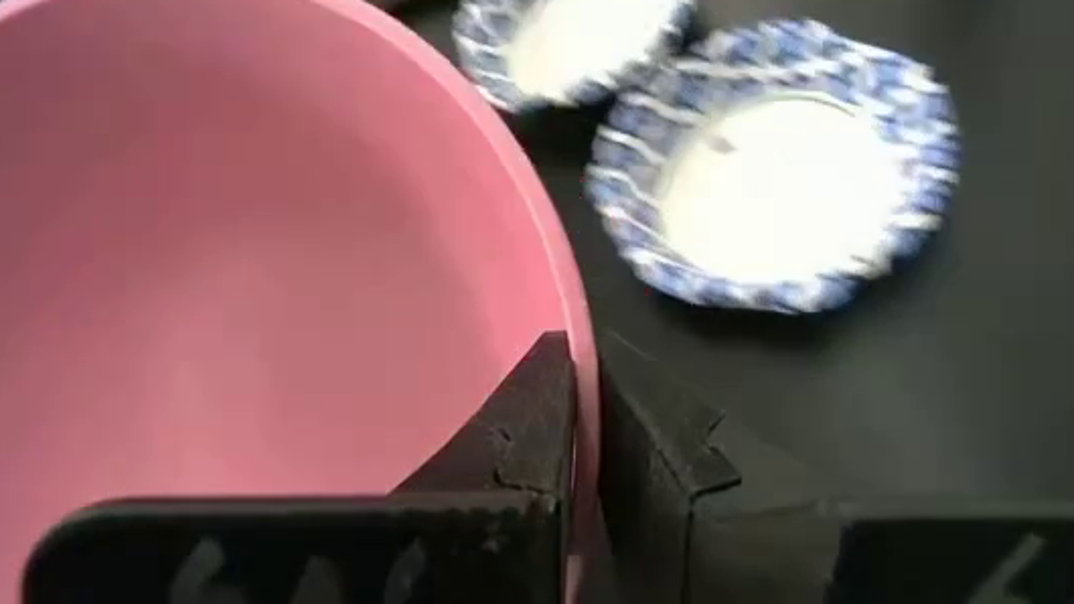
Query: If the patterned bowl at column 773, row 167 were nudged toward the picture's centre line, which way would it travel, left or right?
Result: left
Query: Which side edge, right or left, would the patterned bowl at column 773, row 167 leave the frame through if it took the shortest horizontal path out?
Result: right
